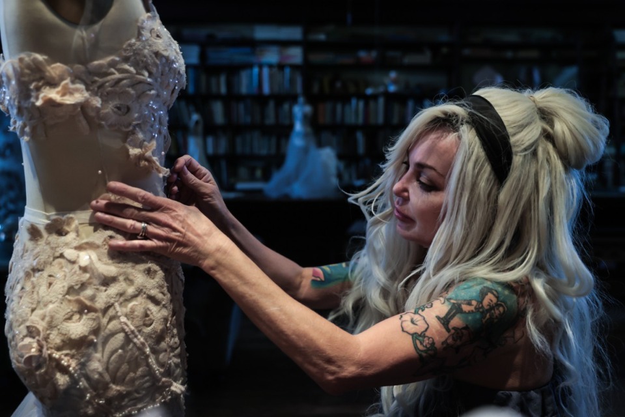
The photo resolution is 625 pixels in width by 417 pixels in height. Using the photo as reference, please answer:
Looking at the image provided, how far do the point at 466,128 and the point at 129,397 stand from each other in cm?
81

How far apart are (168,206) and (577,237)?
95 cm

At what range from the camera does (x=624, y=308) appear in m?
2.39

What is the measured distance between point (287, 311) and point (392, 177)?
20.1 inches

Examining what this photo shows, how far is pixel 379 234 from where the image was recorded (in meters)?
1.48

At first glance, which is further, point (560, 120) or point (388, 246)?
point (388, 246)

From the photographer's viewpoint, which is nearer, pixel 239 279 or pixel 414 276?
pixel 239 279

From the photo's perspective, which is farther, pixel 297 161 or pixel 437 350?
pixel 297 161

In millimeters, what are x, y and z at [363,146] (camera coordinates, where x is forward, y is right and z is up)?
(5480, 476, 573)

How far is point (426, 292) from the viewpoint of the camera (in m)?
1.22

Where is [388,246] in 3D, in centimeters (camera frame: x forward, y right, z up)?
(146, 19, -9)

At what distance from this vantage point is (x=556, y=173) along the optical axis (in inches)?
47.1

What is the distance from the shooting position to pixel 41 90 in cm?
91

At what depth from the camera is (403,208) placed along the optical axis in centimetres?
131

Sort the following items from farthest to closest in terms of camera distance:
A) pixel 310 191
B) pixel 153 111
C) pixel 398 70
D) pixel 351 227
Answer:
1. pixel 398 70
2. pixel 310 191
3. pixel 351 227
4. pixel 153 111

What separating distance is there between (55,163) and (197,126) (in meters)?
2.78

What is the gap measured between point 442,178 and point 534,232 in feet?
0.69

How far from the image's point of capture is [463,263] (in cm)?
120

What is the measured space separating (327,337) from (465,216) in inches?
14.8

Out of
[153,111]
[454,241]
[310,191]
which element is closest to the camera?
[153,111]

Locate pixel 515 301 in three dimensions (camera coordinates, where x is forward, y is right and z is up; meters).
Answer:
(1.15, 0.40, -0.18)

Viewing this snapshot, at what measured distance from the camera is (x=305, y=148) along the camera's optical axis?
4270 millimetres

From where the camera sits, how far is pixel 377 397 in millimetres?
1713
